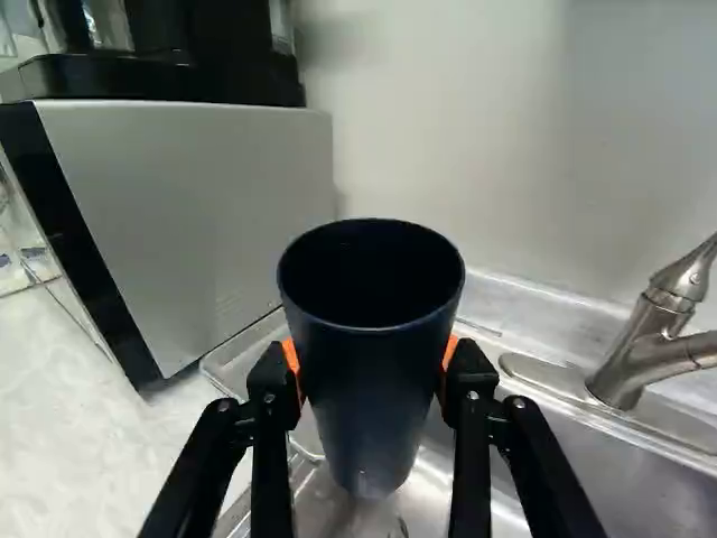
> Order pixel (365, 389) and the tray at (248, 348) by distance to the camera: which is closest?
pixel (365, 389)
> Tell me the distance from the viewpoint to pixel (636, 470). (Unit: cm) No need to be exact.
31
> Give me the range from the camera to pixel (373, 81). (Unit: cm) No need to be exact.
44
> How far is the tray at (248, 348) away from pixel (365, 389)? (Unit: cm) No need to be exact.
35
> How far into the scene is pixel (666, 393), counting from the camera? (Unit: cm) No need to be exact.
35
